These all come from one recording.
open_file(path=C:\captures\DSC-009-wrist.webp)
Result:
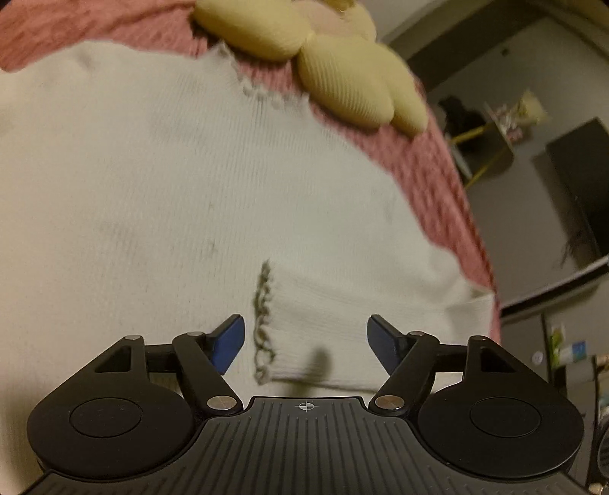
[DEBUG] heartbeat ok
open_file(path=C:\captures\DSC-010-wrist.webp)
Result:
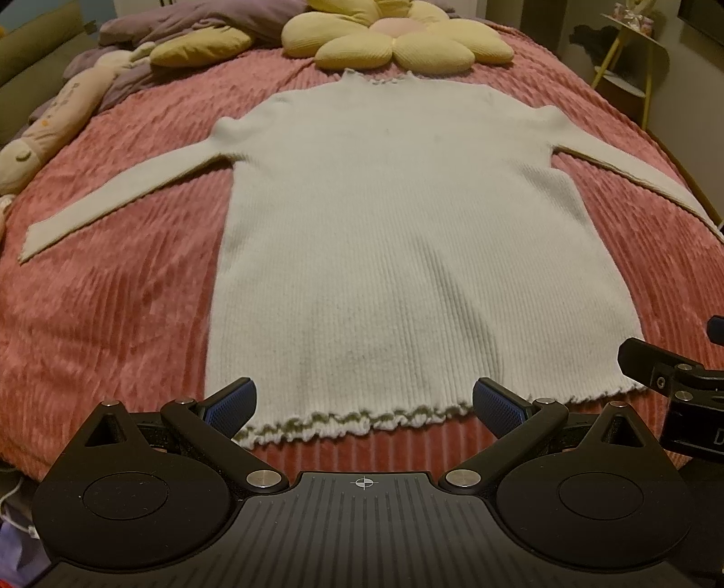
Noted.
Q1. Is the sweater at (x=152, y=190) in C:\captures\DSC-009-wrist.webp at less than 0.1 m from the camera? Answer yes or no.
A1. no

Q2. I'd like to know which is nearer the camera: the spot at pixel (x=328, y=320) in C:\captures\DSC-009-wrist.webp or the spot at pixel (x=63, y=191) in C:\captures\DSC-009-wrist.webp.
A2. the spot at pixel (x=63, y=191) in C:\captures\DSC-009-wrist.webp

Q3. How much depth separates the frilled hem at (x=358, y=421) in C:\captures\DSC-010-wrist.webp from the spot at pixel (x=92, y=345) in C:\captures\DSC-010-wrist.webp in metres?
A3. 0.036 m

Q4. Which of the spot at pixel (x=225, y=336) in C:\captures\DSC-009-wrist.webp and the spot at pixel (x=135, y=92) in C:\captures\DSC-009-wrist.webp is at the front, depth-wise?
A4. the spot at pixel (x=225, y=336) in C:\captures\DSC-009-wrist.webp

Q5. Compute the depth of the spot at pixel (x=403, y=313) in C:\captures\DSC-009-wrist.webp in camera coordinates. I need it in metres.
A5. 0.236 m

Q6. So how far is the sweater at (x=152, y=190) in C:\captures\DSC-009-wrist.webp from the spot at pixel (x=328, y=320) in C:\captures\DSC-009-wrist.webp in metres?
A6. 0.136 m

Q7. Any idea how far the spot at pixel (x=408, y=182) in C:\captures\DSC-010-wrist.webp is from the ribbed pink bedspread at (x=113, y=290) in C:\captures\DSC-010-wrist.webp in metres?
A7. 0.322 m

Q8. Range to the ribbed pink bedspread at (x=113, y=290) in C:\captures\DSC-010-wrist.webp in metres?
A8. 0.277 m

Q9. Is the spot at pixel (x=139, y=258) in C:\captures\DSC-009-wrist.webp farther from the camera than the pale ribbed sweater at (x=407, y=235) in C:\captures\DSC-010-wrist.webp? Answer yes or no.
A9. no

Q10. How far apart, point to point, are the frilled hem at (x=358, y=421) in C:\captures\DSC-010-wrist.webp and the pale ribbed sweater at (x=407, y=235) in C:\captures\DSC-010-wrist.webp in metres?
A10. 0.157 m

